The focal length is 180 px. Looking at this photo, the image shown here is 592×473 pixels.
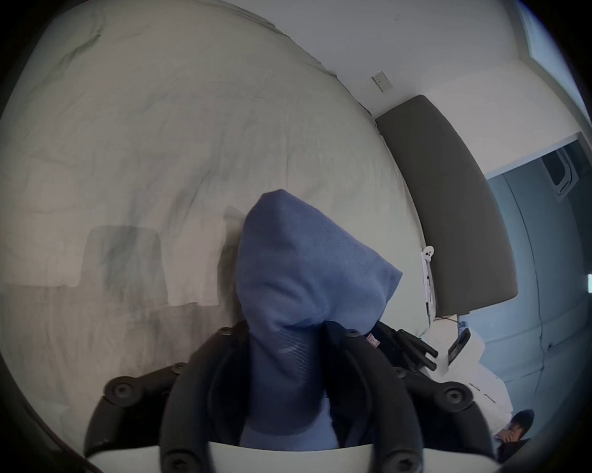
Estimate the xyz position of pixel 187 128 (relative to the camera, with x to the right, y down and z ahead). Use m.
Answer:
(-0.100, -0.100, 0.132)

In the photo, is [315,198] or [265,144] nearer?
[265,144]

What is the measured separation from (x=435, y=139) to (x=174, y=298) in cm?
141.2

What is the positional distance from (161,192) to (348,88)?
1.481m

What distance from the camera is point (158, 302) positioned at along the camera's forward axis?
0.286ft

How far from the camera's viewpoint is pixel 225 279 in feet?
0.408

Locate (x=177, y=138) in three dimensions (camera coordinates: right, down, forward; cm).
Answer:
(-10.2, -8.6, 12.4)

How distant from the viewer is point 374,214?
376 mm

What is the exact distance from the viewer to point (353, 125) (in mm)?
560

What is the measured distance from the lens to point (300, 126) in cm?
27.5

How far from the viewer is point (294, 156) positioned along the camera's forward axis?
0.759 ft

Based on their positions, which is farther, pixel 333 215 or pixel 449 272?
pixel 449 272

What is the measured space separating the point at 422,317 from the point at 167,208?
2.283ft

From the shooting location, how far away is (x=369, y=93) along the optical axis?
3.471 ft

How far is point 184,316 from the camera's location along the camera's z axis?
0.314 ft

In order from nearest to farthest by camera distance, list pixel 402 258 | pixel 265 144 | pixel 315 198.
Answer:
1. pixel 265 144
2. pixel 315 198
3. pixel 402 258

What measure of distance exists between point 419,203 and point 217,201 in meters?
1.122

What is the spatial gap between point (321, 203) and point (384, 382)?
0.216 metres

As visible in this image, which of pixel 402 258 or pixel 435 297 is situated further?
pixel 435 297

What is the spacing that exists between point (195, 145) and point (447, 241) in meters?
1.092

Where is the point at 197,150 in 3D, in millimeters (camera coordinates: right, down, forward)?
(-86, -77, 137)

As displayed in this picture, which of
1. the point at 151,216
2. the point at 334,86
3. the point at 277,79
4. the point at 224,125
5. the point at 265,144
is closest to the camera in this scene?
the point at 151,216

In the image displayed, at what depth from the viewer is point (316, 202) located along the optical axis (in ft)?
0.762
